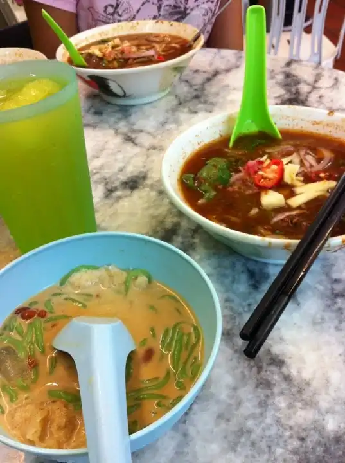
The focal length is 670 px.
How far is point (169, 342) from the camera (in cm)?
44.5
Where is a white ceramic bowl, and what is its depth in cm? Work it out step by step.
Position in the image: (135, 77)
Opposite edges: (59, 60), (200, 47)
Size in the image = √((200 - 59)² + (60 - 47)²) = 142 px
True size ≈ 15.3 cm
Depth = focal length × true size / size in the image = 670 × 15.3 / 142 = 72.2 cm
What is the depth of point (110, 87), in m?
0.720
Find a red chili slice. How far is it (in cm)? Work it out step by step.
Position in the image: (270, 174)
Opposite edges: (256, 186), (283, 163)
Size in the image = √((283 - 256)² + (186 - 163)²) = 35 px
True size ≈ 2.9 cm
Depth = focal length × true size / size in the image = 670 × 2.9 / 35 = 55.5 cm
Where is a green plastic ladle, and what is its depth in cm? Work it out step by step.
Position in the image: (254, 81)
Opposite edges: (253, 132), (256, 5)
Size in the image = √((256 - 253)² + (132 - 5)²) = 127 px
True size ≈ 11.7 cm
Depth = focal length × true size / size in the image = 670 × 11.7 / 127 = 61.7 cm
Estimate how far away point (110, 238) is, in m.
0.485
